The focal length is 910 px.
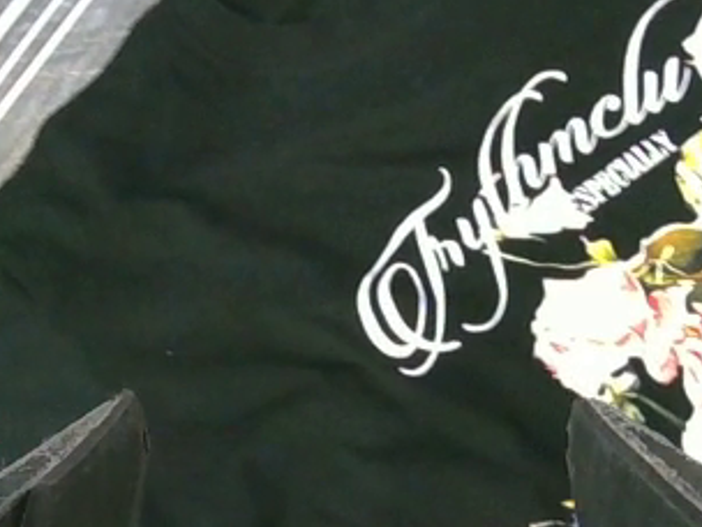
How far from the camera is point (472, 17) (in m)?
0.411

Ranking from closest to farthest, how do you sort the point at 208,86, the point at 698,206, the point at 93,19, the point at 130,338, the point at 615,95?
1. the point at 698,206
2. the point at 615,95
3. the point at 130,338
4. the point at 208,86
5. the point at 93,19

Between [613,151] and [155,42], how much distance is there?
0.247 metres

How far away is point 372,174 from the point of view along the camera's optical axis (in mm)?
399

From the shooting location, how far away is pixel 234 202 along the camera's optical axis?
419 millimetres

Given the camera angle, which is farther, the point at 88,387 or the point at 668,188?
the point at 88,387

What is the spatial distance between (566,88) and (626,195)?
0.187ft

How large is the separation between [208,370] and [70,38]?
0.231 metres

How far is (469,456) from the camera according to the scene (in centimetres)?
33.5

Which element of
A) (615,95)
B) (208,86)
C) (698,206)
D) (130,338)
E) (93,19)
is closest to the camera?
(698,206)

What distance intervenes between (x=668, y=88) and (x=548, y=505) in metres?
0.173

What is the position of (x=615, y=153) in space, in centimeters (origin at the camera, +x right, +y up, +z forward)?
(10.6, 4.4, 36.2)

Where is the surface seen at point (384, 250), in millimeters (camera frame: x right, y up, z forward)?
(14, 5, 383)

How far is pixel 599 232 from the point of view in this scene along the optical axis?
1.154 ft

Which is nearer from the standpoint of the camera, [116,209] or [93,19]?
[116,209]

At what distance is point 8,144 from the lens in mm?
499

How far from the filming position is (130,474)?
0.461ft

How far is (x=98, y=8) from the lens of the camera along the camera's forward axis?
0.512 m

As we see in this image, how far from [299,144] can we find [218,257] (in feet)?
0.210

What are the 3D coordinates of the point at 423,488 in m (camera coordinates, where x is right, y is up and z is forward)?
(0.028, -0.085, 0.337)

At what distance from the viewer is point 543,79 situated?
0.387m

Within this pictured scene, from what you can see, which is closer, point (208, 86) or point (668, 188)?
point (668, 188)

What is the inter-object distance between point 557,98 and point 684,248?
0.283 feet
